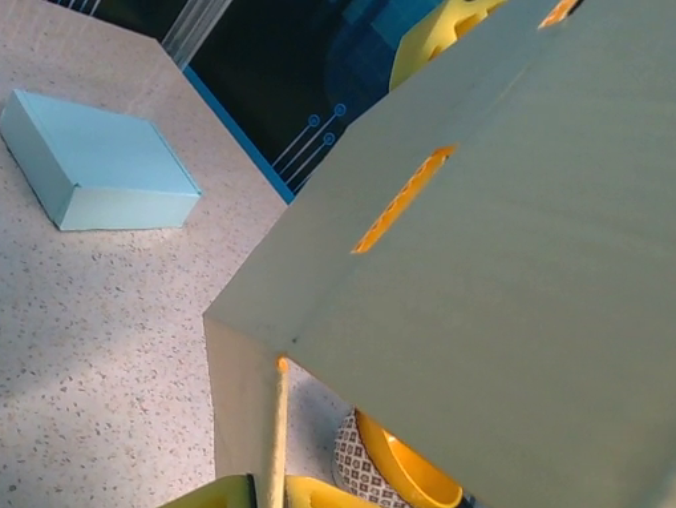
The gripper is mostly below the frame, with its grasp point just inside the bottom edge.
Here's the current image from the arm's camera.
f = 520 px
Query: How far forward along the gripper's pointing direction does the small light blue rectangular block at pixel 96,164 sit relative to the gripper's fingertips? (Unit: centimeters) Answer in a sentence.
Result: In the gripper's forward direction, the gap from the tips to the small light blue rectangular block at pixel 96,164 measures 35.8 cm.
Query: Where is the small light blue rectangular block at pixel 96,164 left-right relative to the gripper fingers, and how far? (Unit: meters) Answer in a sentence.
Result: To be in line with the small light blue rectangular block at pixel 96,164, the fingertips should slide 0.142 m to the left.
